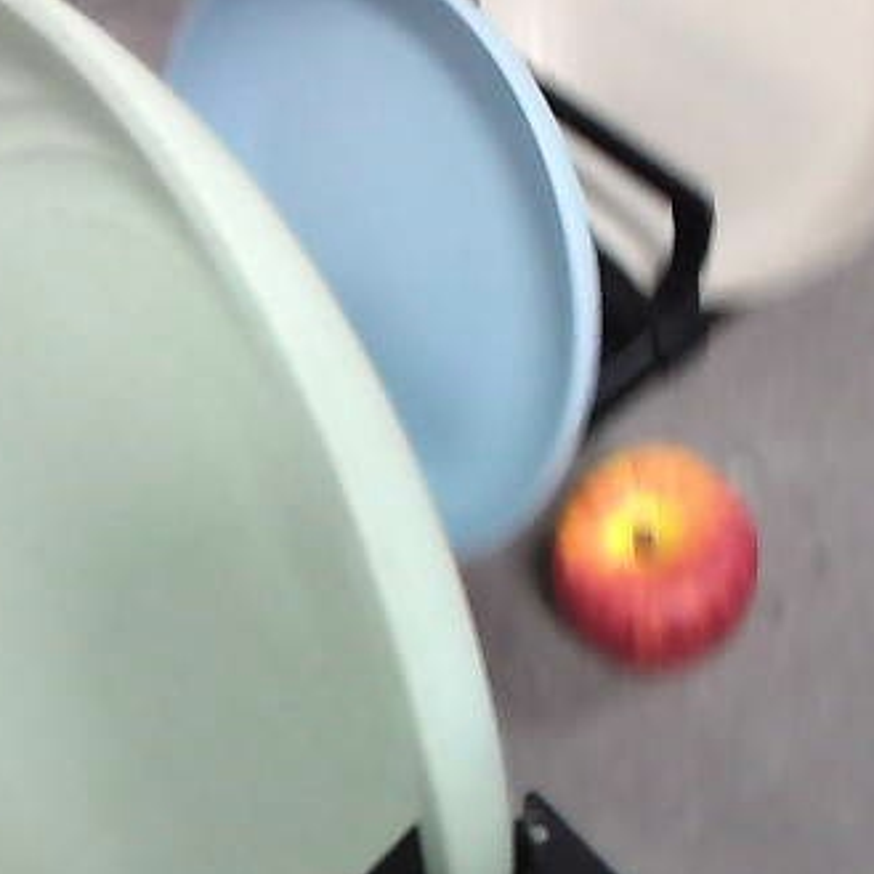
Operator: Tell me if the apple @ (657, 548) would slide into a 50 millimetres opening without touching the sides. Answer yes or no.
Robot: No
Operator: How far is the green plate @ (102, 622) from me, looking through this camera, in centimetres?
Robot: 17.0 centimetres
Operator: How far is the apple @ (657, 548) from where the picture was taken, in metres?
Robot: 0.380 metres
